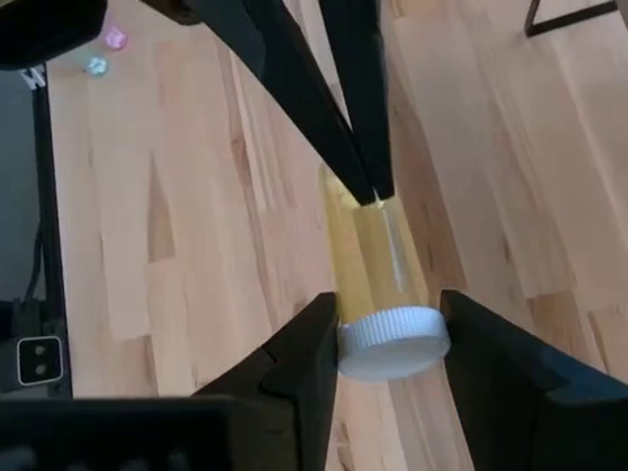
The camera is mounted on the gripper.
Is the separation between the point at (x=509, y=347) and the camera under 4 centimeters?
no
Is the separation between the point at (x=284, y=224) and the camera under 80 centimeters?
yes
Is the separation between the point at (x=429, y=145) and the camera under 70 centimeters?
yes
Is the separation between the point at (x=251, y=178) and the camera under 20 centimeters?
no
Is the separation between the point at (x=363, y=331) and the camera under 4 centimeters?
no
